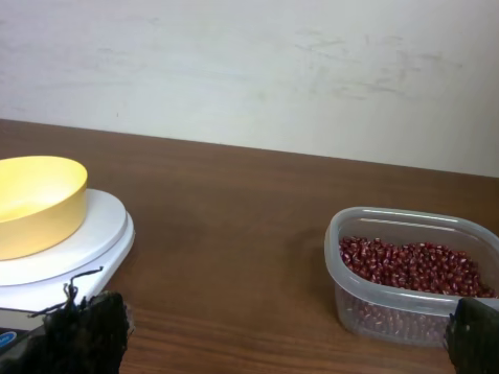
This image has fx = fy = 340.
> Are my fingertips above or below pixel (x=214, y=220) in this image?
below
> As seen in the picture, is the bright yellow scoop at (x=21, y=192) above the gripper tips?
yes
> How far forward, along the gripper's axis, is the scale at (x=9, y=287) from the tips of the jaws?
14.2 cm
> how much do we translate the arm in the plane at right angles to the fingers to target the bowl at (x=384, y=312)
right by 7.0 cm, then down by 12.5 cm
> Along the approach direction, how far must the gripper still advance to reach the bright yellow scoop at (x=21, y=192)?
23.6 cm
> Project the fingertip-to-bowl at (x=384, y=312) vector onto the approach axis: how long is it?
12.5 cm
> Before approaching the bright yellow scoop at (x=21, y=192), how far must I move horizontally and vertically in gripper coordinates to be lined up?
left by 27.8 cm, then down by 7.6 cm
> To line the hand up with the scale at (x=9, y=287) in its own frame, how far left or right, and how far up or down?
left by 23.1 cm, then down by 11.8 cm
